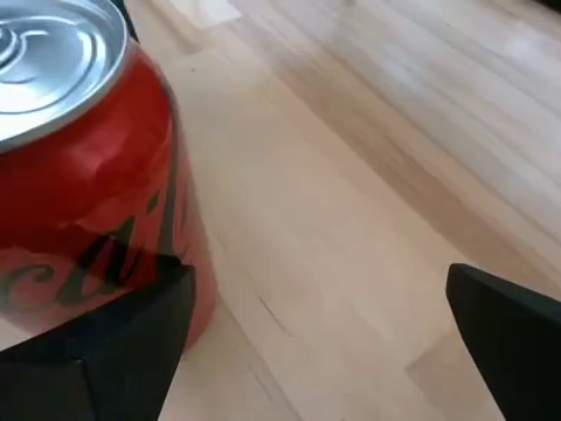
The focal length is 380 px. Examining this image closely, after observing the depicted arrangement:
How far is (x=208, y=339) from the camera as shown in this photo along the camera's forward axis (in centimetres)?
16.4

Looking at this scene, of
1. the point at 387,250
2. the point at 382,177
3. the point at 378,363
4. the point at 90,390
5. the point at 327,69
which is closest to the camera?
the point at 90,390

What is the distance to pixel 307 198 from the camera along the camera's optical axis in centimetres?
21.0

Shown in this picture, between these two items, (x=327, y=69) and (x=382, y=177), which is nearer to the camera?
(x=382, y=177)

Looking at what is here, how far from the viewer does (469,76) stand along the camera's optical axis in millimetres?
281

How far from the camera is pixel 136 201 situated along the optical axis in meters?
0.079

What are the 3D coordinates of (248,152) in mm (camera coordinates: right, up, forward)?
(-19, 34, 228)

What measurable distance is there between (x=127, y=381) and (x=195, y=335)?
86 mm

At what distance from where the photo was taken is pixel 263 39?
297 mm

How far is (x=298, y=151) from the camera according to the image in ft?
0.754

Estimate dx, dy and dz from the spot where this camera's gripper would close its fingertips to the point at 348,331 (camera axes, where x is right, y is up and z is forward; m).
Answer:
(0.017, -0.035, 0.059)

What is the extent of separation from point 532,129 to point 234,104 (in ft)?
0.657

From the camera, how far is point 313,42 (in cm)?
29.7

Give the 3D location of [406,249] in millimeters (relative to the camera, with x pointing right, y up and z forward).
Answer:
(64, -20, 193)

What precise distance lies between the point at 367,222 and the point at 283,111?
97 mm

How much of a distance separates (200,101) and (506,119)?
0.207m

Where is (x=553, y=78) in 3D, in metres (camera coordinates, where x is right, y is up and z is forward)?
(0.209, 0.100, 0.283)

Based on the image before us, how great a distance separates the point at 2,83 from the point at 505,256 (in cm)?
21.2

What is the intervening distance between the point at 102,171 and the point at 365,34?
0.956ft

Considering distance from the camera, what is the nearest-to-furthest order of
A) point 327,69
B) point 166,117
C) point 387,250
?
1. point 166,117
2. point 387,250
3. point 327,69

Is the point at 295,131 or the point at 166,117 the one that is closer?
the point at 166,117

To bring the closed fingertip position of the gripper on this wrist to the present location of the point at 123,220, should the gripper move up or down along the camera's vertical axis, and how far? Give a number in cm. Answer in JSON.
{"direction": "up", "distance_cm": 1.7}

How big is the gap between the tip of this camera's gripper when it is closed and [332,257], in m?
0.081

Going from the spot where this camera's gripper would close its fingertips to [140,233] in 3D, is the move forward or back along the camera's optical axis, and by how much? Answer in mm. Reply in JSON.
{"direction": "back", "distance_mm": 22}

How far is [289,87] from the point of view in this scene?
0.264m

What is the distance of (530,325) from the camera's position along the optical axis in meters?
0.073

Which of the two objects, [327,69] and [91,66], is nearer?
[91,66]
